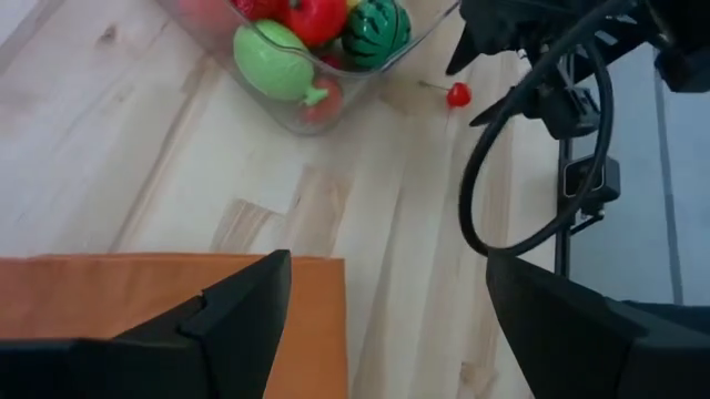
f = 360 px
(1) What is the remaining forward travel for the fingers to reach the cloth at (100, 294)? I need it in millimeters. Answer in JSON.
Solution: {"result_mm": 87}
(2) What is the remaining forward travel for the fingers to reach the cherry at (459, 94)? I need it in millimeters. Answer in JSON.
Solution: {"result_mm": 282}
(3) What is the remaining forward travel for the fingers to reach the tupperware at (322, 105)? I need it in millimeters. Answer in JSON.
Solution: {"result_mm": 202}
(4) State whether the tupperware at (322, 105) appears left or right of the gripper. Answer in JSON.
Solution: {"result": "left"}
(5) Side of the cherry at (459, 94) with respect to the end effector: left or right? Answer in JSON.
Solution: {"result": "right"}
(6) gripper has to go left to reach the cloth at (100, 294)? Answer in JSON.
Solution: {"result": true}
